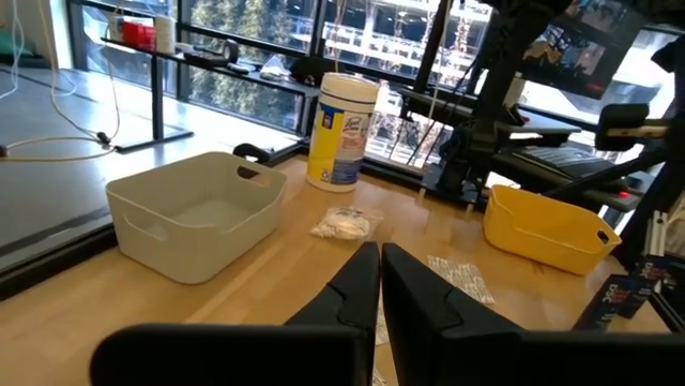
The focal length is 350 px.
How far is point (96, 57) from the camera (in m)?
3.933
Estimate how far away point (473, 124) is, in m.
0.691
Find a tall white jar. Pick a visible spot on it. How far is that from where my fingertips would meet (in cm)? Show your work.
Where the fingertips would meet: pixel (377, 257), depth: about 11.0 cm
Tall white jar: pixel (340, 130), depth: about 62.4 cm
Forward = object depth - fingertip depth = 62.4 - 11.0 = 51.4 cm
Right of the fingertips: about -1.9 cm
Down from the fingertips: about -13.8 cm
Total distance = sqrt(forward^2 + right^2 + down^2) = sqrt(51.4^2 + (-1.9)^2 + (-13.8)^2) = 53.3 cm
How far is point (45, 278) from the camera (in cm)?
34.4
